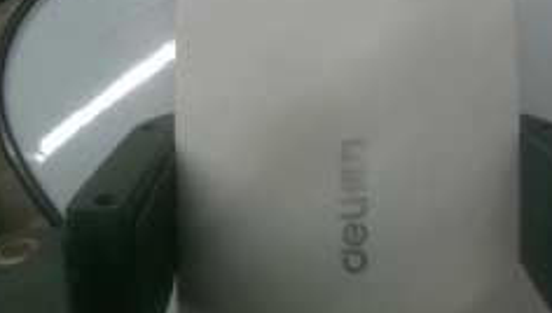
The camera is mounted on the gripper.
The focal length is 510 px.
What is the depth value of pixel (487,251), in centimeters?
9.0
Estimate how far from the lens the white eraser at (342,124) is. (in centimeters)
9.0
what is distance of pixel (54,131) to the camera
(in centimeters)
11.6
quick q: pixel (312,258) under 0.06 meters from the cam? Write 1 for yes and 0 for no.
0
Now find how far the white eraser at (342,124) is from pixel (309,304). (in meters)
0.032
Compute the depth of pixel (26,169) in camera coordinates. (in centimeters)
11.7
